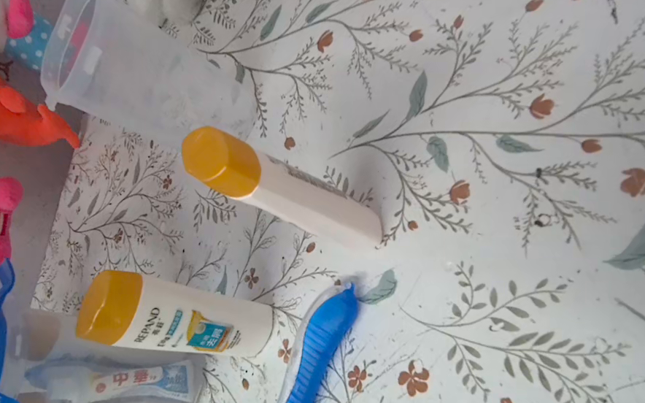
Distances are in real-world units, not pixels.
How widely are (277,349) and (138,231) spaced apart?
9.33 inches

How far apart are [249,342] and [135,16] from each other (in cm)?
21.4

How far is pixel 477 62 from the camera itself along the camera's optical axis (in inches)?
11.12

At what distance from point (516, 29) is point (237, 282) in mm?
236

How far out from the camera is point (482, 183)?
259mm

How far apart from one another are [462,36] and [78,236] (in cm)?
48.6

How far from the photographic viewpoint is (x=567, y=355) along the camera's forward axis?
211 millimetres

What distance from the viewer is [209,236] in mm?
403

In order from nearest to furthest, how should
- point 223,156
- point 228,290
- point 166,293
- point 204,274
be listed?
point 223,156 < point 166,293 < point 228,290 < point 204,274

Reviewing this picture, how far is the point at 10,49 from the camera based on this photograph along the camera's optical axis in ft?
2.005

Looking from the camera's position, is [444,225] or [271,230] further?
[271,230]

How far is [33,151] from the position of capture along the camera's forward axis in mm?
645

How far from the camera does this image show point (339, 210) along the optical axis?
0.854 ft

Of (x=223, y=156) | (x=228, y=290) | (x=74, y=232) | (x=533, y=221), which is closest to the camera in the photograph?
(x=223, y=156)

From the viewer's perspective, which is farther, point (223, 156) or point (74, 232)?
point (74, 232)

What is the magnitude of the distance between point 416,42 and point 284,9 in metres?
0.149

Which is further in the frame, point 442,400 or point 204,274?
point 204,274

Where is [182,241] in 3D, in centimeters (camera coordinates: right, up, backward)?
(-12.6, -3.4, -42.8)

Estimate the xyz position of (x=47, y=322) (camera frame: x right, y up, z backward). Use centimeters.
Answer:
(-16.4, -6.8, -27.9)

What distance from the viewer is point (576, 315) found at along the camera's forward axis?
213 millimetres

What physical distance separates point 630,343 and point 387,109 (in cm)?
17.9

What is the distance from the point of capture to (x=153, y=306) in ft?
0.848

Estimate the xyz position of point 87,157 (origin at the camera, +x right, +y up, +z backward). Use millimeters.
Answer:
(-301, 51, -618)
